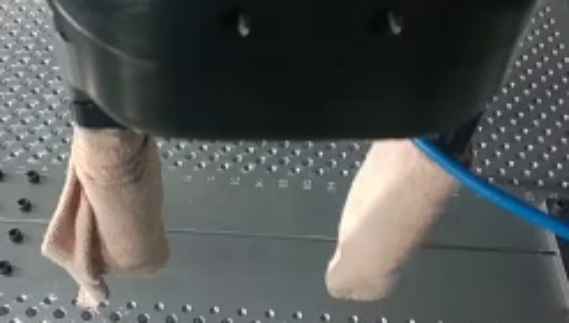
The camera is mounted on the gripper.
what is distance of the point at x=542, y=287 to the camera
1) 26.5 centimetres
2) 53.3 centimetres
2) 53.3 centimetres
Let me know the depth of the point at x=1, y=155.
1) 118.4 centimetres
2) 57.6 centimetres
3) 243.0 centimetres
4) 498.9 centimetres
2) 57.6 centimetres
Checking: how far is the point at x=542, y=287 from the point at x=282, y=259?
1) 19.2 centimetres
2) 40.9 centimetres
1) 19.2 centimetres
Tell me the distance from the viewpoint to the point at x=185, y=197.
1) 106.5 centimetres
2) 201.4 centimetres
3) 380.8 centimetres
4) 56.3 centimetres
4) 56.3 centimetres
